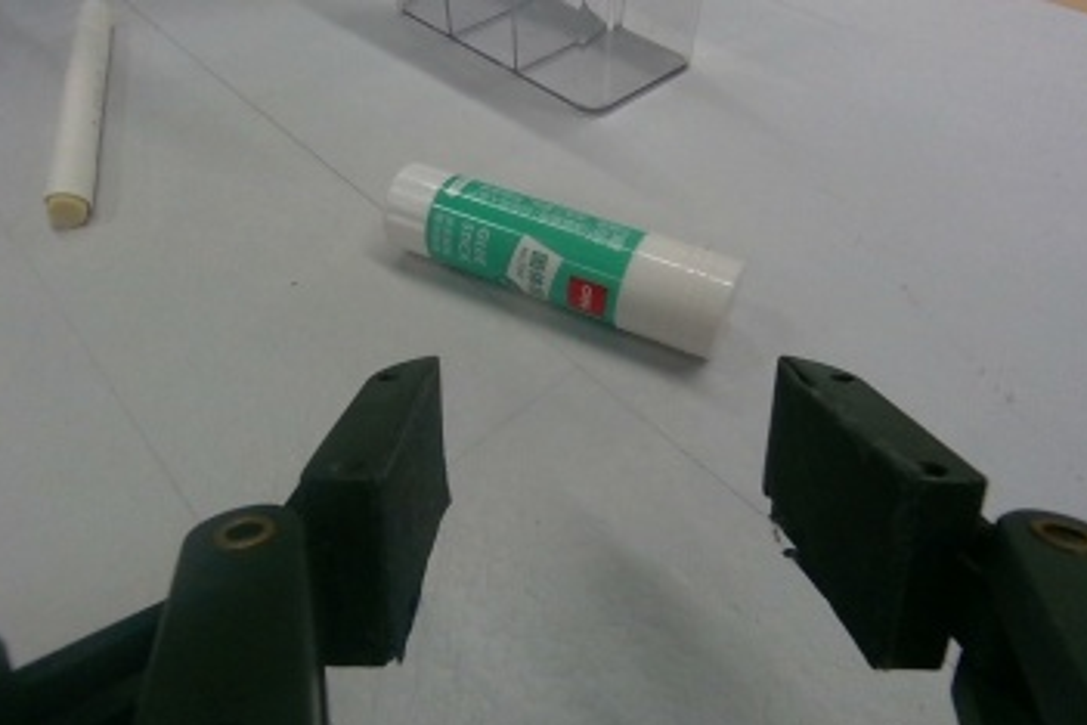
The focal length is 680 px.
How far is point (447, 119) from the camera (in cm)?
24.6
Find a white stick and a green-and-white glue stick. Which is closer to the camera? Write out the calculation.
White stick: pixel (82, 106), depth ≈ 23.7 cm
Green-and-white glue stick: pixel (565, 261), depth ≈ 16.8 cm
Comparison: 16.8 < 23.7
Closer: green-and-white glue stick
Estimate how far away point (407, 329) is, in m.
0.184
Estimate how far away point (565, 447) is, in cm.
16.0
